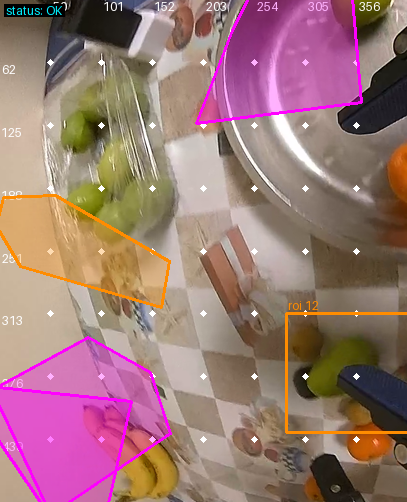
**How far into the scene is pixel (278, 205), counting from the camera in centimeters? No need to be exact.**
~17 cm.

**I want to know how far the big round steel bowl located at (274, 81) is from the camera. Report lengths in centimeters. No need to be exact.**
~18 cm.

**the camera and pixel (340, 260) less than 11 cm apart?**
No.

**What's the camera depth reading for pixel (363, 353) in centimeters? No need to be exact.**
~17 cm.

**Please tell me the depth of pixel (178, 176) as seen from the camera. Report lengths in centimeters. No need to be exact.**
~26 cm.

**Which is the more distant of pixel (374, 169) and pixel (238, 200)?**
Pixel (238, 200).

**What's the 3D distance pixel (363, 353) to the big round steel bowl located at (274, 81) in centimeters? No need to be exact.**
~20 cm.

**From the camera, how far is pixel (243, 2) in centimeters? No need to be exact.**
~15 cm.

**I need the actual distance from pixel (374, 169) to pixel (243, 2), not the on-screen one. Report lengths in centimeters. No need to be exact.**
~15 cm.

